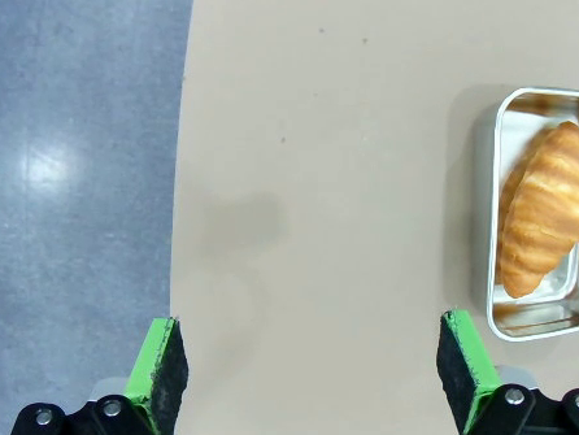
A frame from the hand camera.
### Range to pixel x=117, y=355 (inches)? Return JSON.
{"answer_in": 51}

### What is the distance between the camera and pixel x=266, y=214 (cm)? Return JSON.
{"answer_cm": 35}

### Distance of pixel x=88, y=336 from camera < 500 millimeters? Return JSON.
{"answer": false}

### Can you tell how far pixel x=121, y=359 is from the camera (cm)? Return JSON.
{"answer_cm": 129}

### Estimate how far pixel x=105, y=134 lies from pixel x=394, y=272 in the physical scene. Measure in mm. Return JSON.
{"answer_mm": 1046}

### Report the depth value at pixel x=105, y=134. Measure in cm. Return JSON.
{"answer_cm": 119}

